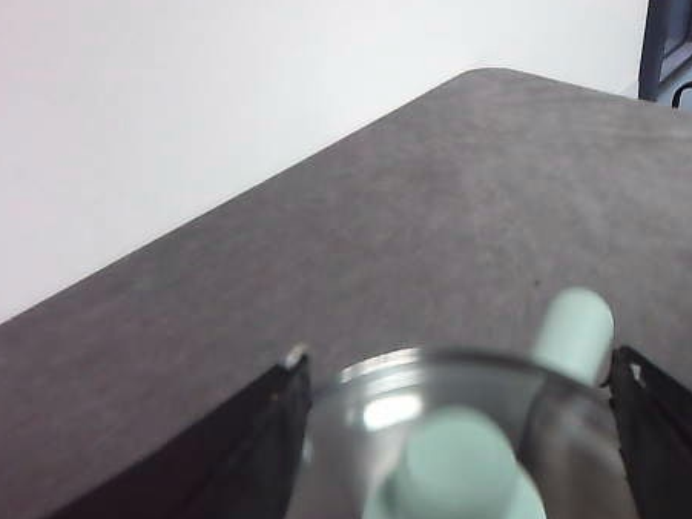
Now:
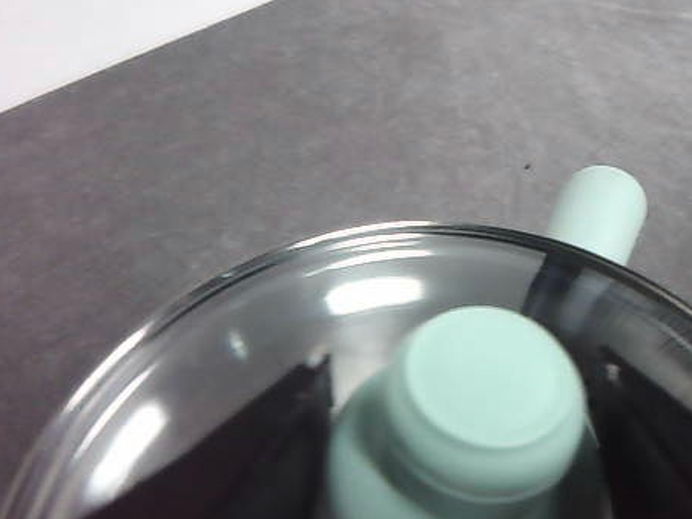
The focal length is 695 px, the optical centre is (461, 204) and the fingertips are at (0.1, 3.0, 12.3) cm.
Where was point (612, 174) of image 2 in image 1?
[586, 297]
